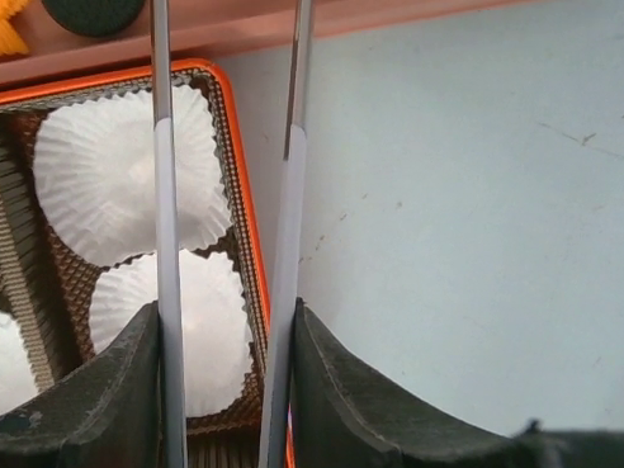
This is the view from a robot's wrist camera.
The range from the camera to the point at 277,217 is 28 cm.
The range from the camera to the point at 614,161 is 30 cm.
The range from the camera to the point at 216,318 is 27 cm.
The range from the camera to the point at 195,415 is 29 cm.
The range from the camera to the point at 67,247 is 26 cm.
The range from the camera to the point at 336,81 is 27 cm.
